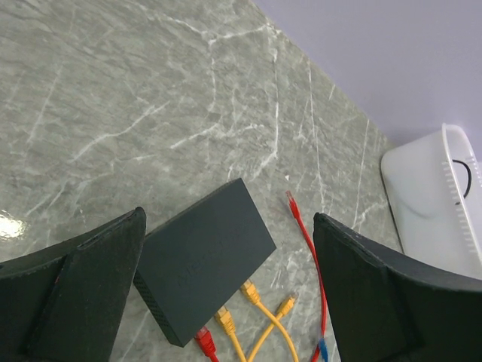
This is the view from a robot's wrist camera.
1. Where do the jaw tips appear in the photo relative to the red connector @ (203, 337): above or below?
Above.
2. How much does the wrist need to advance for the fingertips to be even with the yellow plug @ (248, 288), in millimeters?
38 mm.
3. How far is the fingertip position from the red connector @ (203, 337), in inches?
7.4 in.
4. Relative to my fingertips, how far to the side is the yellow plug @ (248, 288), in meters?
Right by 0.015 m.
